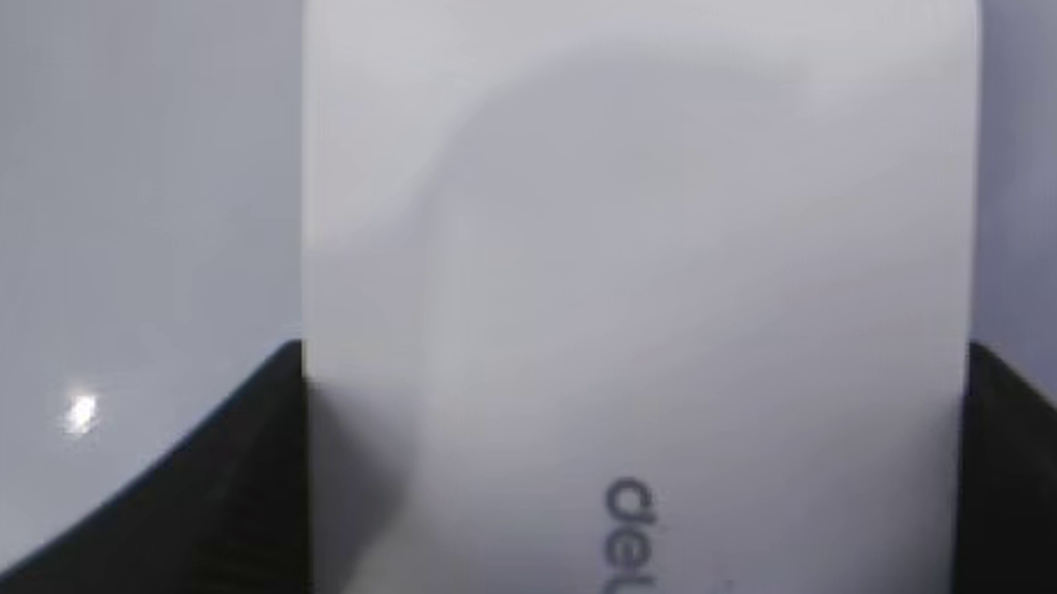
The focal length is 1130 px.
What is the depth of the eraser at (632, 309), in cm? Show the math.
True span ≈ 6.1 cm
Edge pixels: (305, 307), (968, 313)
Apparent span = sqrt((968 - 305)^2 + (313 - 307)^2) = 663 px
Distance = focal length * true span / apparent span = 1130 * 6.1 / 663 = 10.4 cm
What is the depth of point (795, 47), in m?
0.102
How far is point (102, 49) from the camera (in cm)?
13.3
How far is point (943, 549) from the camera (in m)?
0.105
